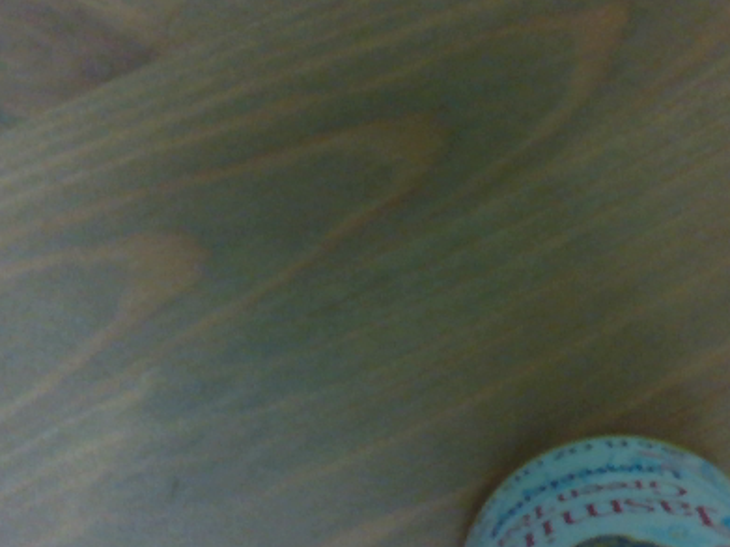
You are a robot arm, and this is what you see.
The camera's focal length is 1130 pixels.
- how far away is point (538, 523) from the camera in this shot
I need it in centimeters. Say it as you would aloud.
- Seventeen centimetres.
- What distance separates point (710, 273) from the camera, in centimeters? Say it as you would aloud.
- Twenty centimetres.
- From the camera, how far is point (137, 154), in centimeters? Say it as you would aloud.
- Eighteen centimetres.
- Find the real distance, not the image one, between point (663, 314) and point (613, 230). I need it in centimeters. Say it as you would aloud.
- Two centimetres.
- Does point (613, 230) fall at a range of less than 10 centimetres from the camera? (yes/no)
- No.
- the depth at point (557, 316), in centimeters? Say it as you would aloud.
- Nineteen centimetres.
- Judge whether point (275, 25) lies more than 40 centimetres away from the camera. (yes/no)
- No.
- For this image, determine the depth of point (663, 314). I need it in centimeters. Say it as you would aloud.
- Twenty centimetres.
